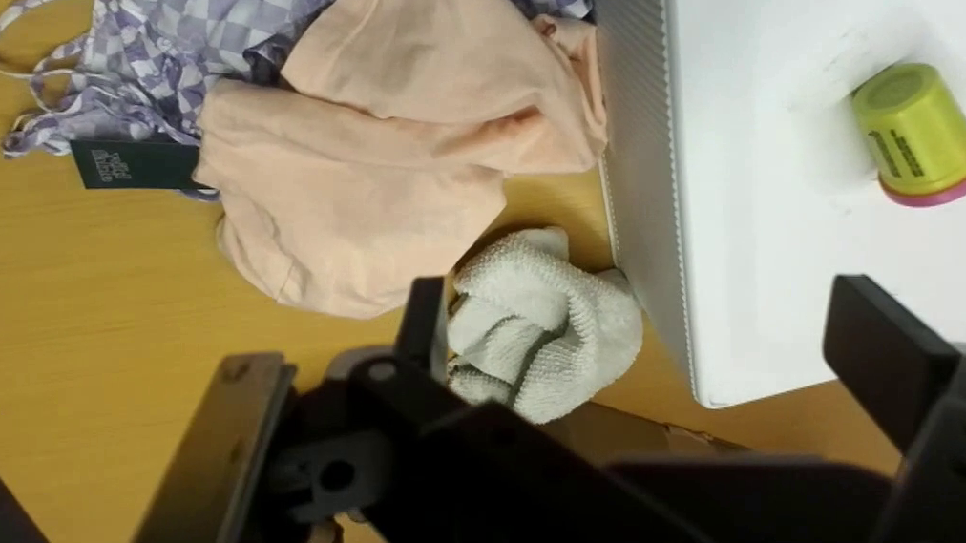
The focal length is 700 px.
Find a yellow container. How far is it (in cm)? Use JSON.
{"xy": [920, 130], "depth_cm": 31.3}
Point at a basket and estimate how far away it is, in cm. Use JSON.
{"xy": [766, 266], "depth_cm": 38.9}
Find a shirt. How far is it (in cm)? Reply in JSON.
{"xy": [374, 181], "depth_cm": 41.8}
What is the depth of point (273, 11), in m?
0.365
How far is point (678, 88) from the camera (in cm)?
32.3
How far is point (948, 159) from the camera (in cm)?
31.6
